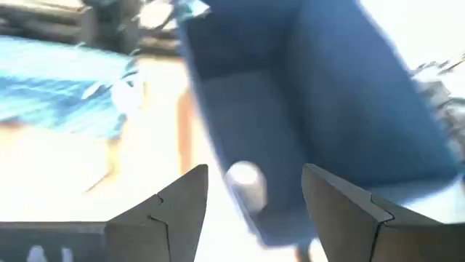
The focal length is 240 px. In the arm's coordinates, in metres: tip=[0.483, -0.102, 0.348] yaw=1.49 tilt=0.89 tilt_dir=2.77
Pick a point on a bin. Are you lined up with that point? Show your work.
Bin: pixel (320, 109)
Where the gripper would land, going straight down: (172, 233)
Error right in the image ≈ 0.237 m
Error up in the image ≈ 0.215 m
Image right, in the arm's axes = (cos(yaw), sin(yaw)) = (cos(1.49), sin(1.49)) = (0.081, 0.997)
Image up, in the arm's axes = (-sin(yaw), cos(yaw)) = (-0.997, 0.081)
Move = error right × image right + error up × image up = 0.237 × (0.081, 0.997) + 0.215 × (-0.997, 0.081) = (-0.195, 0.254) m
New position = tip + move = (0.483, -0.102) + (-0.195, 0.254) = (0.288, 0.152) m
Distance to move = √((-0.195)² + 0.254²) = 0.320 m
Lined up (within 0.02 m)? 0.320 ≥ 0.02, so no
